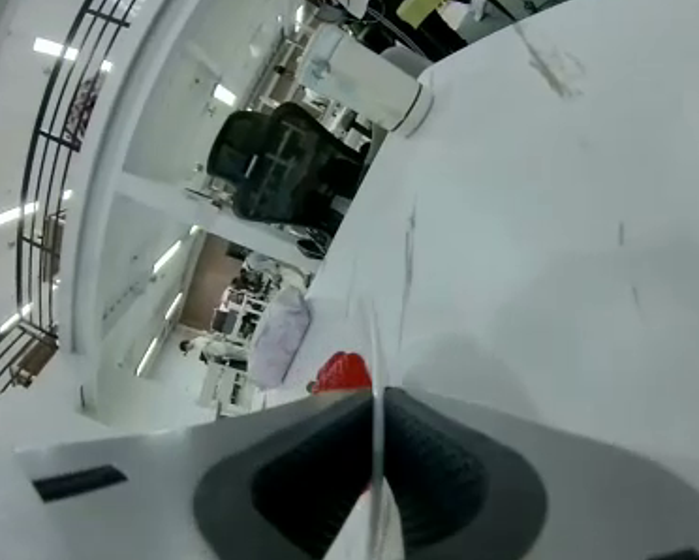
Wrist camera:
does the spot at (497, 363) sit closer to the lens than the spot at (429, 269) does
True or false?
True.
Is it the case that the spot at (433, 138) is closer to the camera than the spot at (604, 140)? True or false?
False.
Is the spot at (425, 213) more than 0.4 meters from where the picture was taken? True or false?
False.
I'd like to know the distance between the spot at (433, 138) and the spot at (604, 140).
Approximately 0.217 meters.
Find the real distance, not the image one, between the spot at (497, 363) and the spot at (619, 429).
Approximately 0.068 meters.
Find the distance between the spot at (641, 226) and the camera.
Approximately 0.083 meters.
At what distance from the camera does the spot at (619, 429) appear?
Approximately 0.073 meters.
